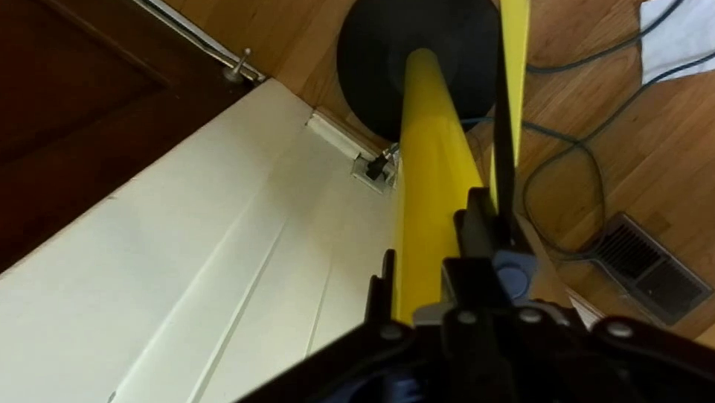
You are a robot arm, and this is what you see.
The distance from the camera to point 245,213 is 71 cm.
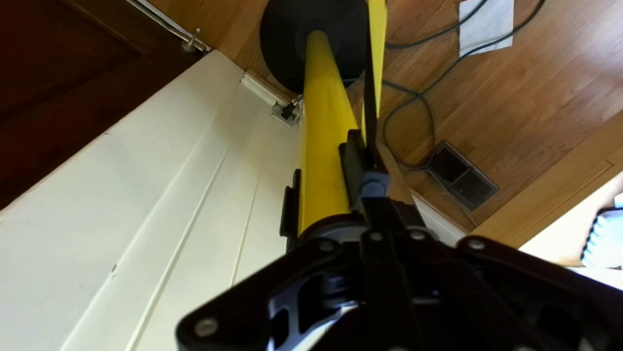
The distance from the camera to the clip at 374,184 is 18 cm.
